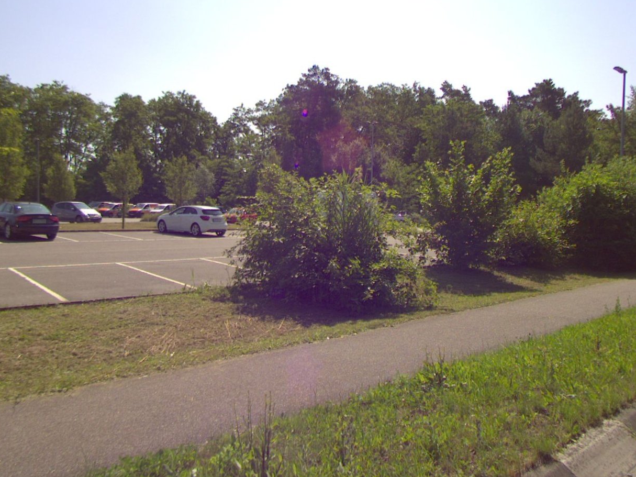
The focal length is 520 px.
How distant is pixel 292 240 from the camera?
11.1 m

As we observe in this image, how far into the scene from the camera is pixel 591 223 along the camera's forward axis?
18.9 meters

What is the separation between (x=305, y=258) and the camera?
33.4 ft

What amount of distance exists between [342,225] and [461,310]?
2.77 meters

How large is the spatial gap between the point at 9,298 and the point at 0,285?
159 cm

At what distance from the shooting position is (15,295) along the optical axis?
8996 millimetres

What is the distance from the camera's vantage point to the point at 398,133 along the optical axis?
250ft

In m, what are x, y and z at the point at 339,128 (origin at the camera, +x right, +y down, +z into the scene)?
(2.89, -14.27, 69.82)

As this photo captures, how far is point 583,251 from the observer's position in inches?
750

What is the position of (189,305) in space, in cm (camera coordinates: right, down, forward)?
(-220, 110, 881)

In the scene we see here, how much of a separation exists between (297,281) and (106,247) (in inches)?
419

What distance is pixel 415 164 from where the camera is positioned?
61.1 meters

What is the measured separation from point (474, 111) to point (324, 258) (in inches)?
2224

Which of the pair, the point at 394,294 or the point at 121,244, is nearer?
the point at 394,294

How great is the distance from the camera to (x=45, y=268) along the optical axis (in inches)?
484

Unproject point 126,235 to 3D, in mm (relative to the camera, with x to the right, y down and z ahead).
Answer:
(-8637, -108, 22978)

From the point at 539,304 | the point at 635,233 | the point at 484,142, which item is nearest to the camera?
the point at 539,304

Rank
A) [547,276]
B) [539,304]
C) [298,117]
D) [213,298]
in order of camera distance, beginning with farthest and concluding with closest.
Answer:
1. [298,117]
2. [547,276]
3. [539,304]
4. [213,298]

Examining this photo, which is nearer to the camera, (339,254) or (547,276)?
(339,254)

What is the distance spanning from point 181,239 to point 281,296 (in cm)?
1341

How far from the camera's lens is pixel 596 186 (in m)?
18.5

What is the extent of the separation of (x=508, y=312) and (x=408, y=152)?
6256cm

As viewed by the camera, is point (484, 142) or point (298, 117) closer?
point (484, 142)
